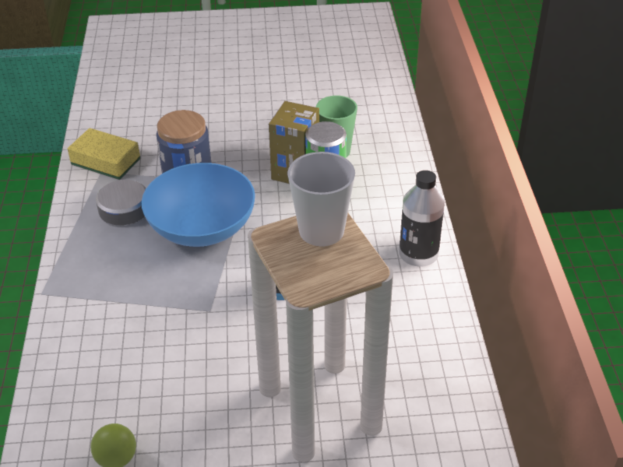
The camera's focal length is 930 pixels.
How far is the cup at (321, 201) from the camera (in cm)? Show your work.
True span ≈ 10.6 cm
Opposite edges: (321, 152), (321, 245)
Apparent span = 245 - 152 = 93 px
Distance from the camera = focal length × true span / apparent span = 930 × 10.6 / 93 = 106.0 cm
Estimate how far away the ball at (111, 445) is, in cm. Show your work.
True span ≈ 5.5 cm
Opposite edges: (90, 445), (135, 445)
Apparent span = 135 - 90 = 45 px
Distance from the camera = focal length × true span / apparent span = 930 × 5.5 / 45 = 113.7 cm
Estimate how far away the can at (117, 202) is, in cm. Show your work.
True span ≈ 7.2 cm
Opposite edges: (96, 202), (141, 202)
Apparent span = 141 - 96 = 45 px
Distance from the camera = focal length × true span / apparent span = 930 × 7.2 / 45 = 148.8 cm
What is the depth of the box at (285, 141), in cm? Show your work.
True span ≈ 13.6 cm
Opposite edges: (271, 177), (301, 105)
Apparent span = √((301 - 271)² + (177 - 105)²) = 78 px
Distance from the camera = focal length × true span / apparent span = 930 × 13.6 / 78 = 162.2 cm
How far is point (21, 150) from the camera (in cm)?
280.8
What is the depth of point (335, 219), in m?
1.038
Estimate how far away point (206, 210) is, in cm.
154.5
